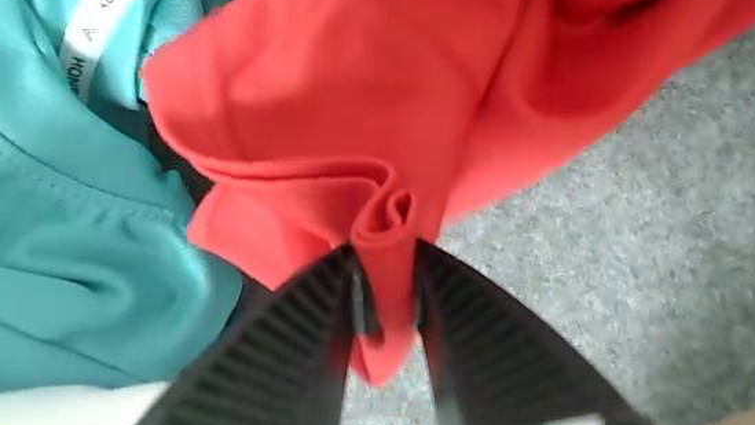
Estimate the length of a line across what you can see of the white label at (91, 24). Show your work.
Actual size ≈ 1.1 cm
Edge pixels: (72, 16), (112, 34)
Size in the image = √((112 - 72)² + (34 - 16)²) = 44 px
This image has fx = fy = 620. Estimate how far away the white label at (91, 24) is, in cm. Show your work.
Depth = focal length · actual size / size in the image = 620 · 1.1 / 44 = 15.5 cm
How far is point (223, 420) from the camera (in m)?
0.08
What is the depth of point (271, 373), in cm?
9.1
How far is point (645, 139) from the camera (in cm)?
18.2
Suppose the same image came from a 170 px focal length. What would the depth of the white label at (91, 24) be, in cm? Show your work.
Depth = focal length · actual size / size in the image = 170 · 1.1 / 44 = 4.3 cm
